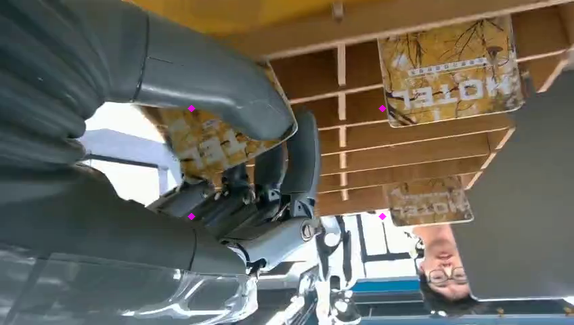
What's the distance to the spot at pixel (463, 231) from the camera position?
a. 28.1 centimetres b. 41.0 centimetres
a
